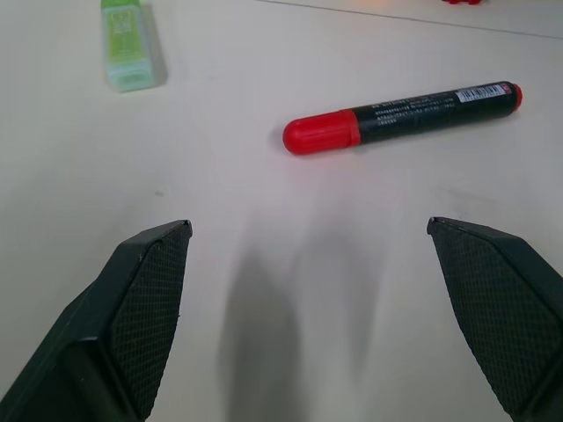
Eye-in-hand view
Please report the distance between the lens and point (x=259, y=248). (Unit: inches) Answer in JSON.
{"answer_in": 5.4}
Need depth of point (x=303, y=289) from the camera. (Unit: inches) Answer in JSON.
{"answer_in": 5.0}
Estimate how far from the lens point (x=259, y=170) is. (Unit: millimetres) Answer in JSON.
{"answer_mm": 162}
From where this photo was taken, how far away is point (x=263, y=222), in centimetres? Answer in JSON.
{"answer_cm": 14.5}
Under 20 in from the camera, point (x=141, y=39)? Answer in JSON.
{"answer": true}
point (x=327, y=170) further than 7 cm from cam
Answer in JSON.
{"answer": true}
